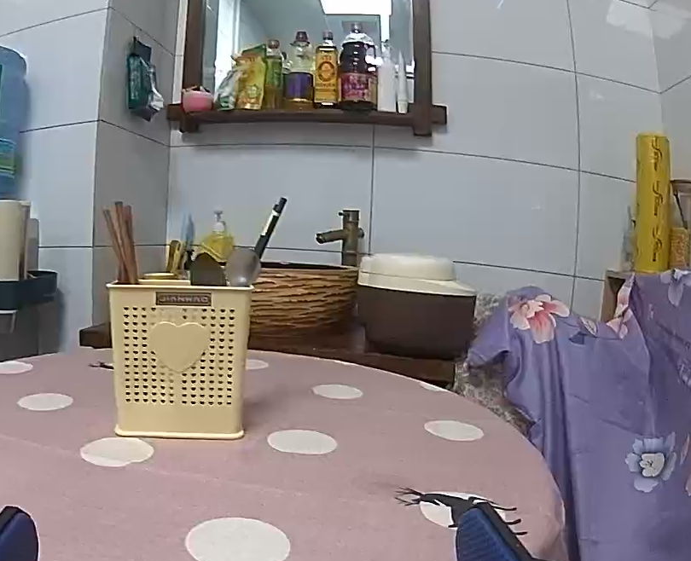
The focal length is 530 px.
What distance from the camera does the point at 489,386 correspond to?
3.140ft

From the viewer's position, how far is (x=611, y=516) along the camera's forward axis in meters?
0.783

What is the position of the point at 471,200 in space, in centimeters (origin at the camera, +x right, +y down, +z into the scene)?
(34.8, -22.2, 140.6)

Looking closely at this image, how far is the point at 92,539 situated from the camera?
0.286m

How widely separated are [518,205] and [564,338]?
569 mm

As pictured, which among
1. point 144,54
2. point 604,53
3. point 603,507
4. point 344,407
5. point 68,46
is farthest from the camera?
point 604,53

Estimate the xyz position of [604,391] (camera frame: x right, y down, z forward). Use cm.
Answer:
(50.6, 19.0, 90.7)

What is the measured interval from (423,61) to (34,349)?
1260 mm

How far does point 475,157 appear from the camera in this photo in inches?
54.99

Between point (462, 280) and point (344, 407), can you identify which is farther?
point (462, 280)

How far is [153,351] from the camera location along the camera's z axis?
18.67 inches

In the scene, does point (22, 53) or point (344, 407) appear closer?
point (344, 407)

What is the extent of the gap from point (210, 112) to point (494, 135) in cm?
77.7

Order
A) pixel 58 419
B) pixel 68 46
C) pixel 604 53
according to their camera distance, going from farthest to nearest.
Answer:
pixel 604 53 → pixel 68 46 → pixel 58 419

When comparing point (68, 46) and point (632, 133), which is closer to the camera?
point (68, 46)

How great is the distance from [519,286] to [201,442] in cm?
112.9

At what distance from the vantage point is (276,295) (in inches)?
40.52

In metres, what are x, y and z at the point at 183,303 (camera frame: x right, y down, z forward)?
(-0.151, 0.020, 0.476)

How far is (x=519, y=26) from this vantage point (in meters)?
1.356

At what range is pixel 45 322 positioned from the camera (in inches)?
43.56

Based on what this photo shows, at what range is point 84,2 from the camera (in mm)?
1050

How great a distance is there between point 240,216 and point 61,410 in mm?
995

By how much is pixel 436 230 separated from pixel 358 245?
227 millimetres
